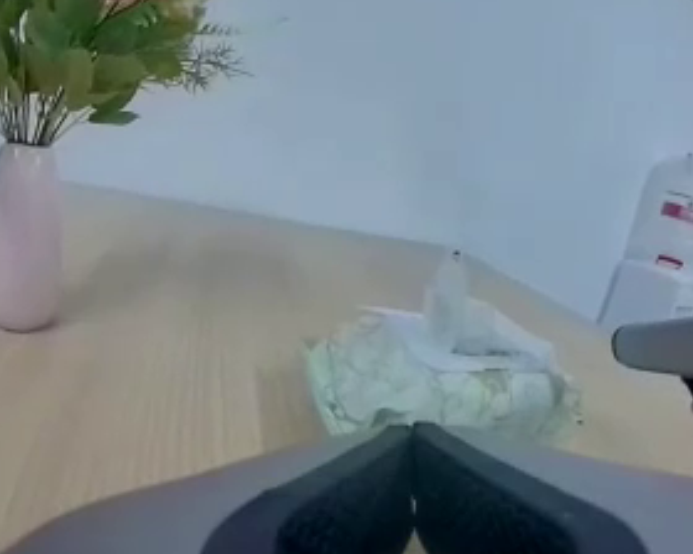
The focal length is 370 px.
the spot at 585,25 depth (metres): 0.876
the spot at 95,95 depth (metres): 0.206
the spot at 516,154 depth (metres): 0.955
